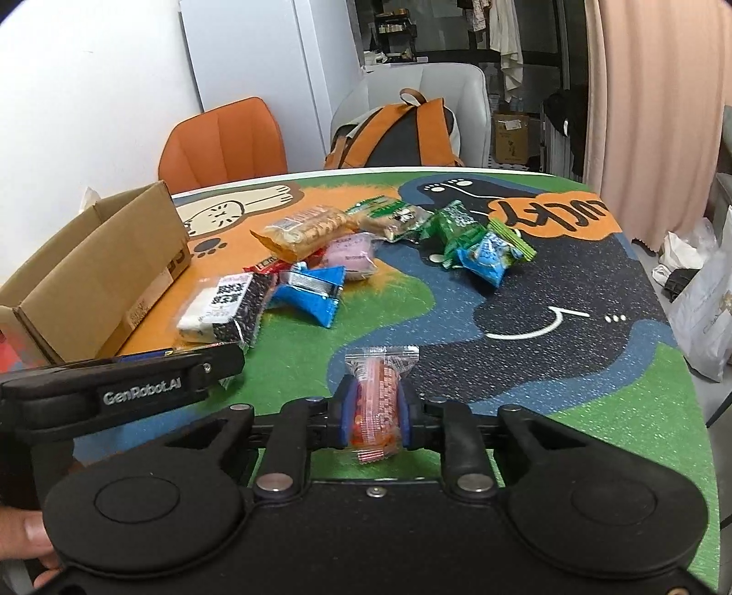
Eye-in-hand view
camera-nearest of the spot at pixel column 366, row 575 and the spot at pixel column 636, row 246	the spot at pixel column 366, row 575
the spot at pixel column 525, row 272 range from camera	244 mm
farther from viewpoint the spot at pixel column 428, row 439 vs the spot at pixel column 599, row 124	the spot at pixel column 599, row 124
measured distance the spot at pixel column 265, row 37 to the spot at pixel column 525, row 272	1154 mm
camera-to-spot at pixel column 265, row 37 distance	845 mm
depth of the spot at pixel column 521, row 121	2238 mm
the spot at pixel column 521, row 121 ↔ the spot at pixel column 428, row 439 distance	2829 mm
